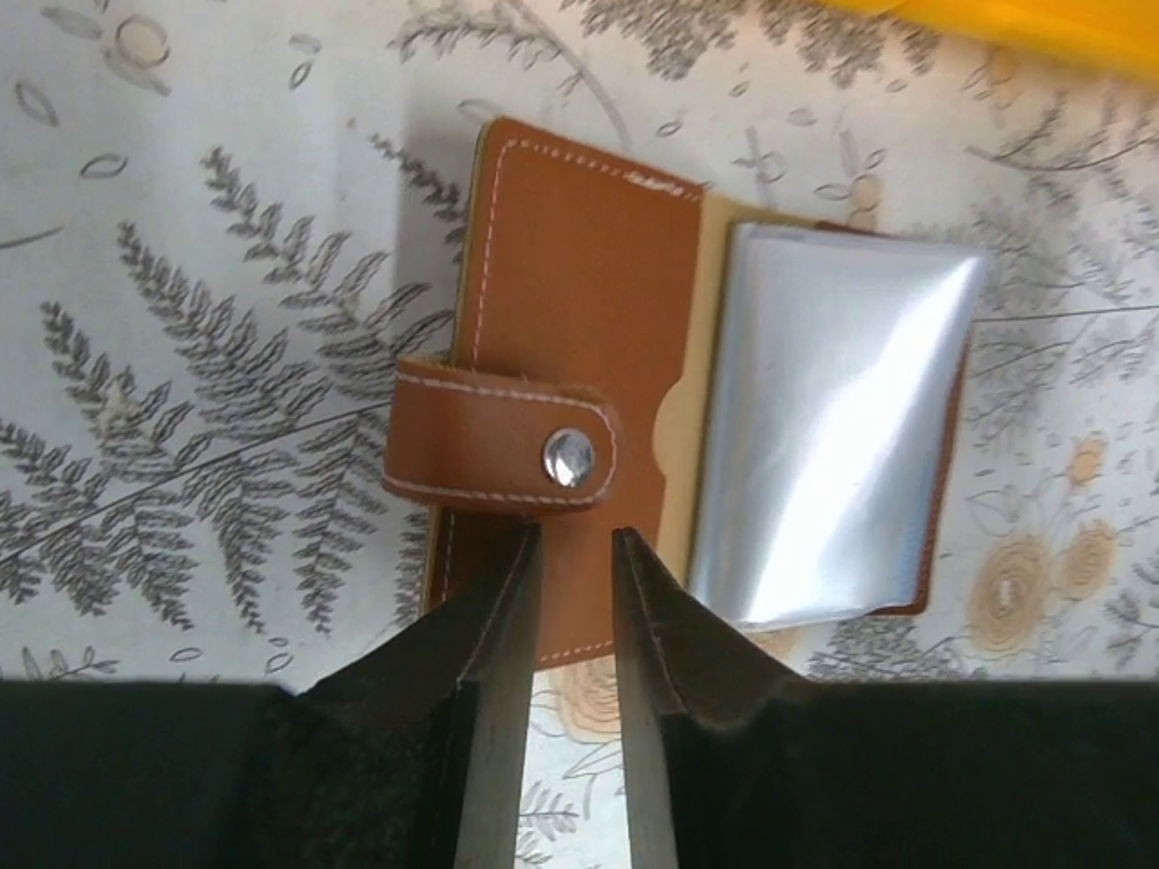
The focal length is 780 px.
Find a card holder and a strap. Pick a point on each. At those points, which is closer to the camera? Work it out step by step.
Card holder: pixel (578, 290), depth ≈ 15.2 cm
Strap: pixel (506, 435), depth ≈ 12.8 cm
Compare the depths: 12.8 < 15.2
Closer: strap
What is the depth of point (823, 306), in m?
0.184
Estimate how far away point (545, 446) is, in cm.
13.0
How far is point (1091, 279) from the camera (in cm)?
24.8
